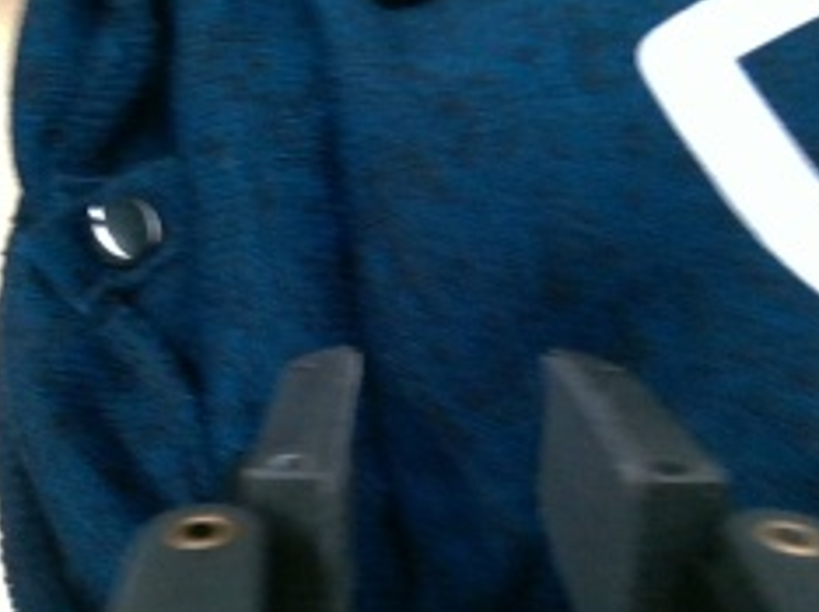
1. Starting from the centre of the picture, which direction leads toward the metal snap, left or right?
left
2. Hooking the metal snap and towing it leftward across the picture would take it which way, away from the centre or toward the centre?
away from the centre
